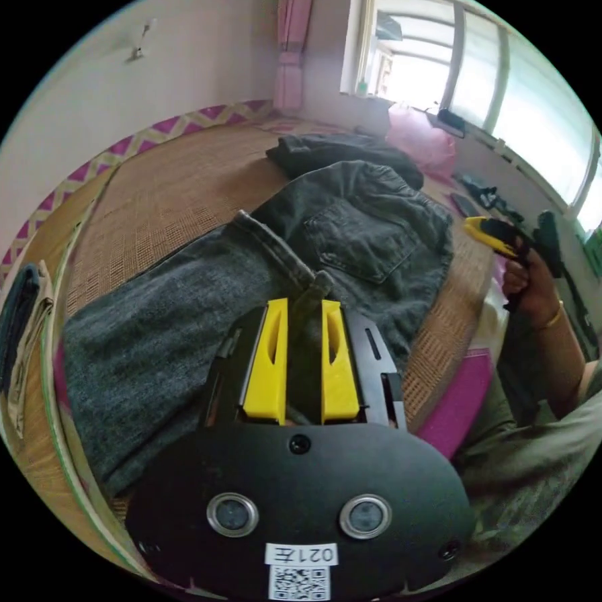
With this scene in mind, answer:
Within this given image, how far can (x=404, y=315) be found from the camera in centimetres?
19.6

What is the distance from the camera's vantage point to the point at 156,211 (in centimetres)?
35.3

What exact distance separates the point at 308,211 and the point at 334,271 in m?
0.114

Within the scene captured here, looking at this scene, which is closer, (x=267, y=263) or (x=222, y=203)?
(x=267, y=263)

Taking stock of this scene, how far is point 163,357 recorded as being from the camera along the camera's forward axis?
148 millimetres

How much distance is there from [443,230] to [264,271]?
32.6 cm

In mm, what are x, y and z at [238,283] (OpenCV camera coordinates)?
(-66, -19, 196)

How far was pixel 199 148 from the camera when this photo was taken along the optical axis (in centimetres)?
65.4

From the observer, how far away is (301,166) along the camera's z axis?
1.311 ft

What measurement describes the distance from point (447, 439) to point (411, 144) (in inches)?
38.32

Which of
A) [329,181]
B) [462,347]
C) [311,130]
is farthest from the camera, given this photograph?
[311,130]

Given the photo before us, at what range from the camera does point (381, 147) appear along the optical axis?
0.439 metres

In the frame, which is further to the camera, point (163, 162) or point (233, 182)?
point (163, 162)

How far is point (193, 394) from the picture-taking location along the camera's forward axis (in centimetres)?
13.8

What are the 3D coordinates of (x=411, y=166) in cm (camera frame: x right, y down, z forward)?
(32.5, -39.8, 42.3)

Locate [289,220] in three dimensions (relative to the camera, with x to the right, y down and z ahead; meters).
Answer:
(-0.017, -0.115, 0.258)

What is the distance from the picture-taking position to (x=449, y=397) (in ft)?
0.551

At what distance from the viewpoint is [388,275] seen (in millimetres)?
226

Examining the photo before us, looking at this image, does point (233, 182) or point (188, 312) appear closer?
point (188, 312)

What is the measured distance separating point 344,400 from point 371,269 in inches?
7.59

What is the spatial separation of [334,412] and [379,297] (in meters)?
0.178

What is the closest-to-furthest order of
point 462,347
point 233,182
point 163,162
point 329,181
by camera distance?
1. point 462,347
2. point 329,181
3. point 233,182
4. point 163,162

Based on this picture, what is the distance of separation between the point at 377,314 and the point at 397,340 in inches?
1.42
